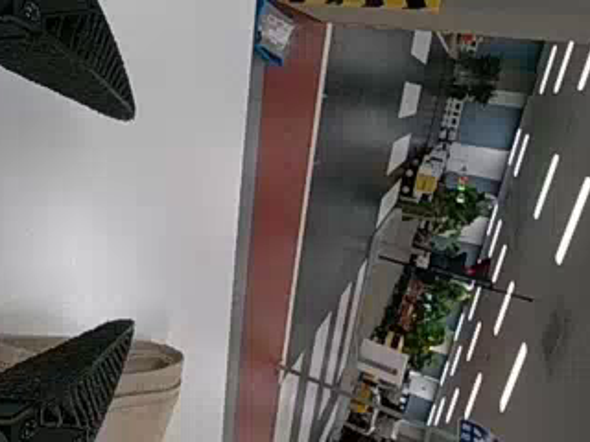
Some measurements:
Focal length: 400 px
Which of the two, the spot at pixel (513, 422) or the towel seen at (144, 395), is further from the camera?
The spot at pixel (513, 422)
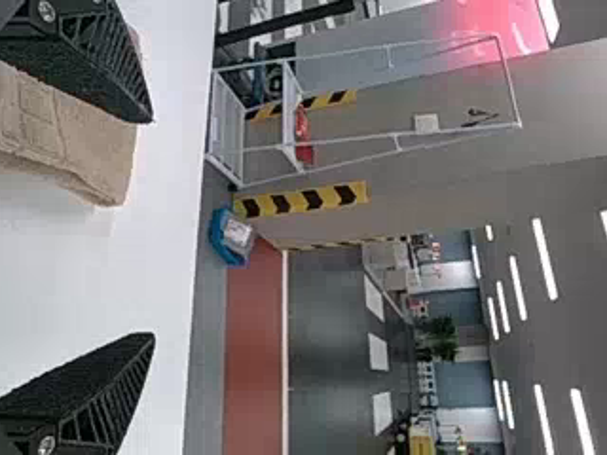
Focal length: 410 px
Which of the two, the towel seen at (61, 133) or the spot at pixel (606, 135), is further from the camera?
The spot at pixel (606, 135)
